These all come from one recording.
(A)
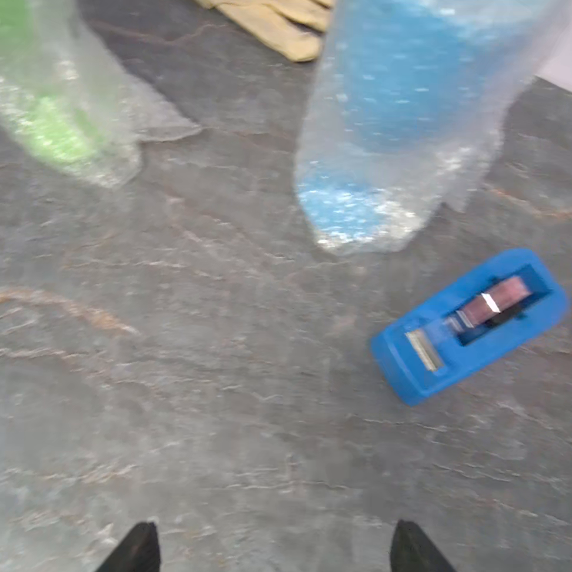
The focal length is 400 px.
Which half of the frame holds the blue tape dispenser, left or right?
right

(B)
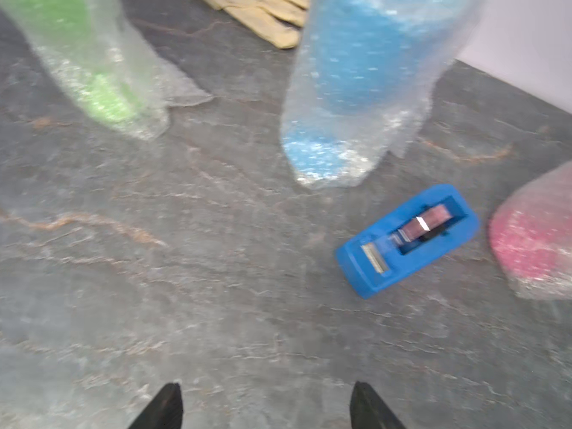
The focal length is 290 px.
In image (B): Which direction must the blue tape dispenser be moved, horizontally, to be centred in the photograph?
left

